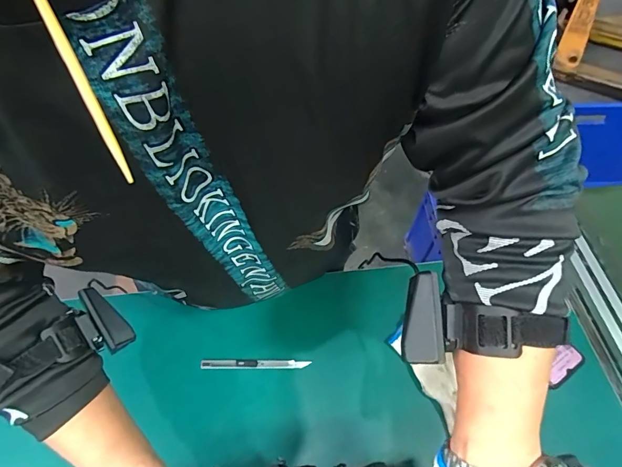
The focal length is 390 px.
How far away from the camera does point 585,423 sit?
591mm

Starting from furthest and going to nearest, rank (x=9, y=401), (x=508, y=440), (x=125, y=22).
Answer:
1. (x=9, y=401)
2. (x=508, y=440)
3. (x=125, y=22)

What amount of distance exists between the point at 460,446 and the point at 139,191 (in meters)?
0.268

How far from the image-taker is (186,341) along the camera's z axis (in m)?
0.573

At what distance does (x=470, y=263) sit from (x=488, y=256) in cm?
1.5

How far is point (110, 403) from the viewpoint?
0.362 metres

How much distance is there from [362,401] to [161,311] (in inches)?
12.46

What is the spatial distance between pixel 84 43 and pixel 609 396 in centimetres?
73.1

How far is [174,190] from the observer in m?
0.219

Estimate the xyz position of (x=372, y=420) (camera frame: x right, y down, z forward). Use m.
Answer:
(0.079, 0.242, 0.508)

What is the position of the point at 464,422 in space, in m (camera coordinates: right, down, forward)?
(0.108, 0.133, 0.277)

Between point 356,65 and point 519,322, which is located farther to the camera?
point 519,322

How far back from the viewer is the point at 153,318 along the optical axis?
0.575 metres

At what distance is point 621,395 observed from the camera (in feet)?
1.808

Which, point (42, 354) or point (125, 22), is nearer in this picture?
point (125, 22)

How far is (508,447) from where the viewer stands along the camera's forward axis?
26.2 centimetres

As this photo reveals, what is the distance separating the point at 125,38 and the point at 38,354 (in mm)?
298

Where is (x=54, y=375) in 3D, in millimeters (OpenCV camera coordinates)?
(-219, 121, 335)

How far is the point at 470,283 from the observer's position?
285 millimetres

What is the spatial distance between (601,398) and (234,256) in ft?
1.941

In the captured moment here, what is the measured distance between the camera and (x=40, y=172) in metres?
0.192

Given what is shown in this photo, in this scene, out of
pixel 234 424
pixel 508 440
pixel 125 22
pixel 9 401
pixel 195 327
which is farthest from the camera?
pixel 195 327

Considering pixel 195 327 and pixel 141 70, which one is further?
pixel 195 327
